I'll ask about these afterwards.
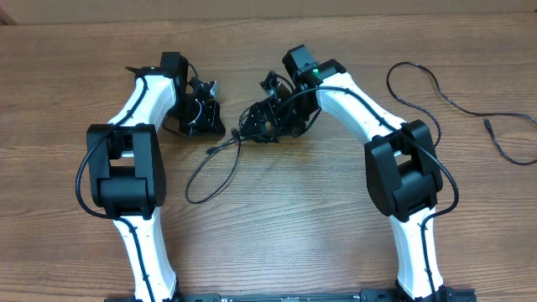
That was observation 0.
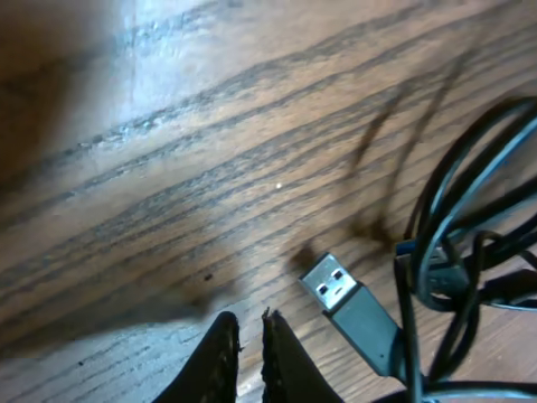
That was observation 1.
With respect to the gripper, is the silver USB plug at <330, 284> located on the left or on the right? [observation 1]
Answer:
right
